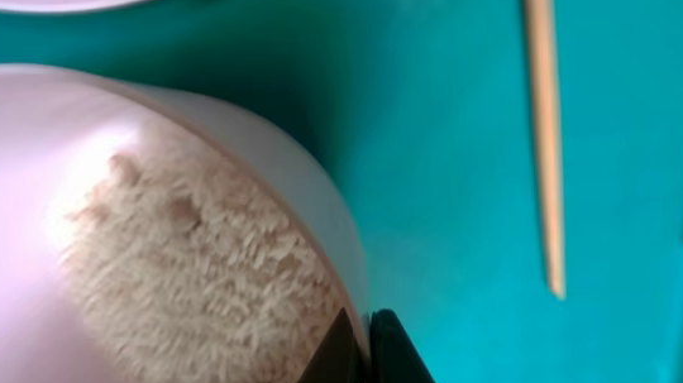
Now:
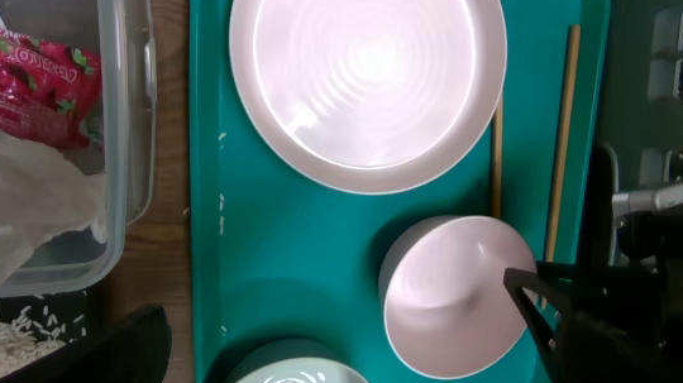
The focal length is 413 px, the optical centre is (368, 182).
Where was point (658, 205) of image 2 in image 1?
moved
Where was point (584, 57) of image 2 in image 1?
out of view
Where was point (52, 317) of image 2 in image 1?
out of view
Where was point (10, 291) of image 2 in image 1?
out of view
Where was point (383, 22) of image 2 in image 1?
out of view
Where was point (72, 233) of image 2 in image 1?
out of view
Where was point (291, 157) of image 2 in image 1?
out of view
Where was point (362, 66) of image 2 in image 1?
out of view
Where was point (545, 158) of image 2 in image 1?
out of view
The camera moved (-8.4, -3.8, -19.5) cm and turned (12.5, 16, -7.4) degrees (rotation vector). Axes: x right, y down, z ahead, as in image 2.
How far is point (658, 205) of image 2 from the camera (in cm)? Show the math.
In image 1: it moved, so can't triangulate
Depth ≈ 20.3 cm
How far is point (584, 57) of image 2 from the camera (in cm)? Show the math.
In image 1: out of view, so can't triangulate
Depth ≈ 32.9 cm
